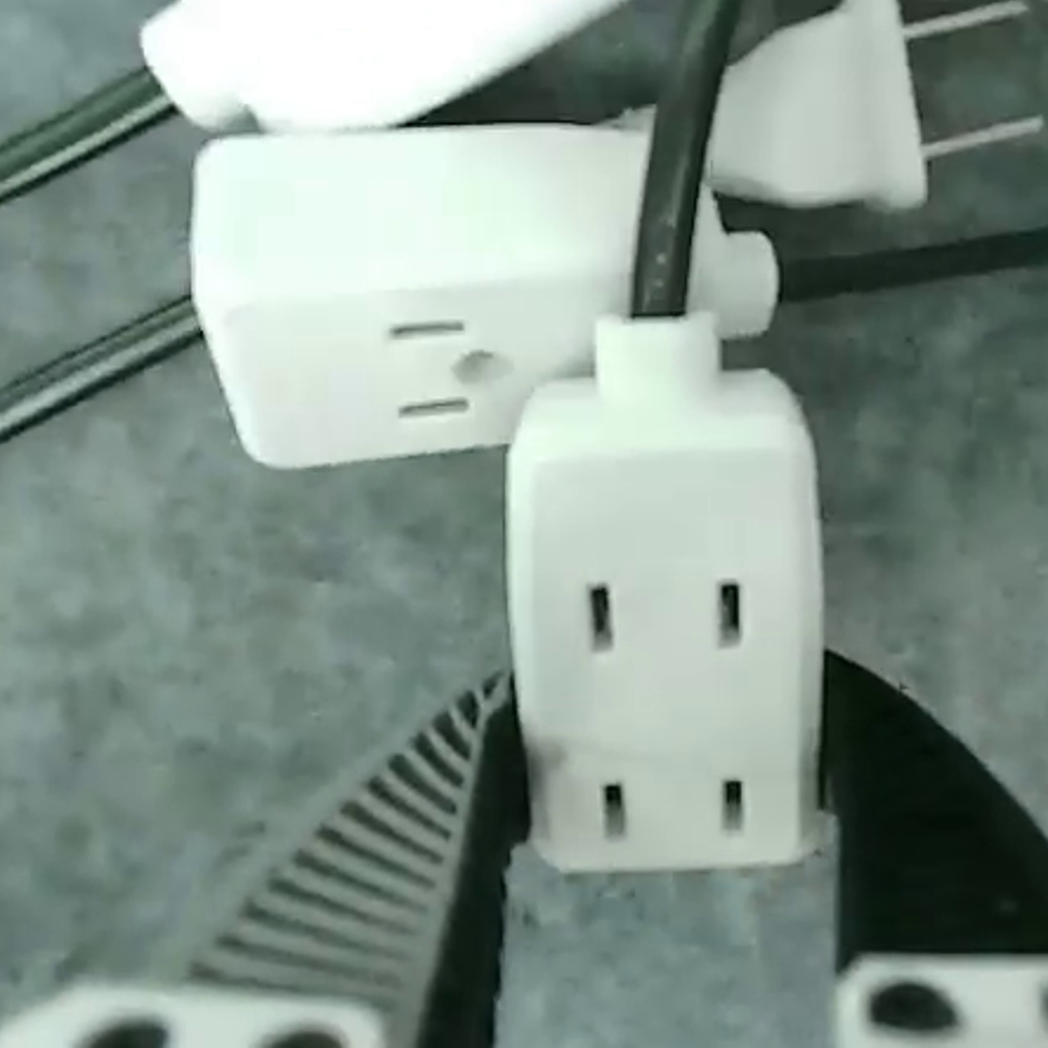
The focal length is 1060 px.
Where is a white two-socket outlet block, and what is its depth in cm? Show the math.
Pixel: (664, 506)
Endpoints: (657, 323), (672, 870)
Size in the image = sqrt((672 - 657)^2 + (870 - 323)^2) = 547 px
Physical size: about 5.9 cm
Distance = focal length * physical size / size in the image = 1060 * 5.9 / 547 = 11.4 cm
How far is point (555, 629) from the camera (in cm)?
10.8
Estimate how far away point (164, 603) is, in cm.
15.1
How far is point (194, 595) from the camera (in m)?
0.151
